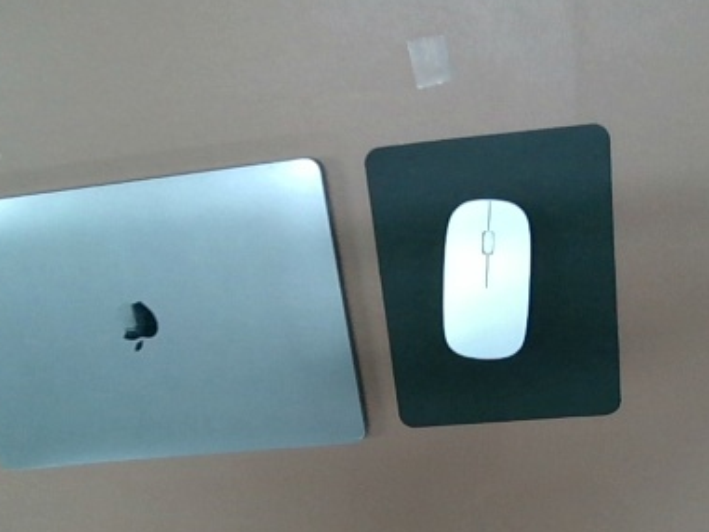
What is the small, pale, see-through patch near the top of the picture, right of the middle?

It looks like a piece of clear tape stuck to the surface.

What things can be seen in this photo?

Laptop, mouse, mouse pad, piece of clear tape

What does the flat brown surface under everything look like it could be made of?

It looks like it could be cardboard or a similar brown board.

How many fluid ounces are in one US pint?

16 fluid ounces

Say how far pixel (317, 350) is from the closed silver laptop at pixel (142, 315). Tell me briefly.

My estimate is 130 millimetres.

